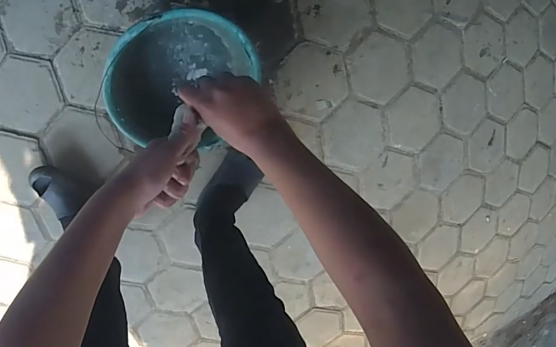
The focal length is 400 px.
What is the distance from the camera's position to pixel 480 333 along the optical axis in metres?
1.754

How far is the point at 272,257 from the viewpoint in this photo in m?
1.201

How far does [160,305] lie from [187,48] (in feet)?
2.622

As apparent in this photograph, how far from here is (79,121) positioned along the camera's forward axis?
88.3cm

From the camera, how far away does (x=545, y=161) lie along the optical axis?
1.403m

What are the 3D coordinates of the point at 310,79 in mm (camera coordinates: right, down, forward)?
(88, -241, 1008)

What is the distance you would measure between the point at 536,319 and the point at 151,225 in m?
2.355

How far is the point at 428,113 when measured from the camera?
1.152m

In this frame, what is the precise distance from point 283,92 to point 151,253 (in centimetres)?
58.4

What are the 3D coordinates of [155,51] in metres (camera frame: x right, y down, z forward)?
(-0.261, -0.270, 0.815)

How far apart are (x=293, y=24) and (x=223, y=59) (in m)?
0.228

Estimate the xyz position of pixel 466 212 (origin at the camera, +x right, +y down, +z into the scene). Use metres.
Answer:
(0.711, 0.136, 1.367)

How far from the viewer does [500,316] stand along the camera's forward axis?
1.747 metres

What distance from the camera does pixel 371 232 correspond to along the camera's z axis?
0.383 m

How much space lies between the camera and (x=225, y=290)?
2.401 feet

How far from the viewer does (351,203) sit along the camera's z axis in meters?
0.408
